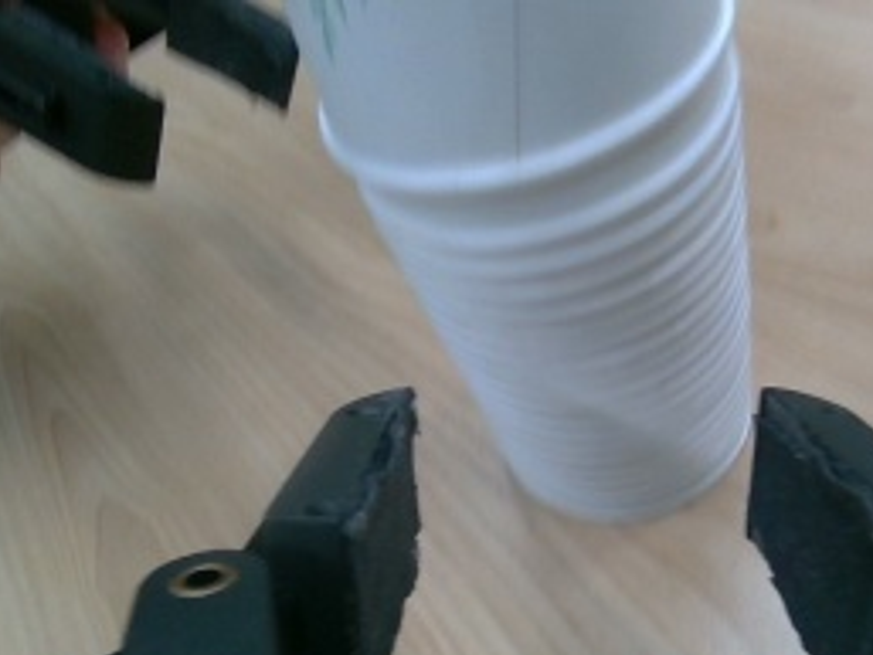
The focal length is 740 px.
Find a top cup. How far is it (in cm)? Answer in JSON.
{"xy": [487, 86], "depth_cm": 10.0}
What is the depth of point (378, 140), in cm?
11.3
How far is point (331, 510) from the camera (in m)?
0.07
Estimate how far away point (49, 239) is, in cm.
36.0
